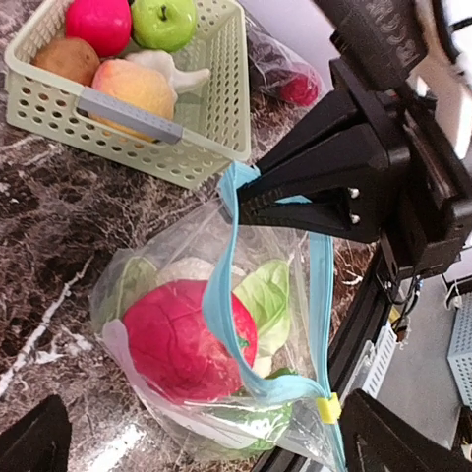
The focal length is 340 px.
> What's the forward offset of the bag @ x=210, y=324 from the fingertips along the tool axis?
1.4 inches.
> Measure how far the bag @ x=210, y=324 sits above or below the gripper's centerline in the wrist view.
Up: 0.3 inches.
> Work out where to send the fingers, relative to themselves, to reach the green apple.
Left: 1.6 inches, then up: 6.5 inches, then forward: 11.8 inches.
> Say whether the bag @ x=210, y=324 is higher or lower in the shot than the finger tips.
Higher.
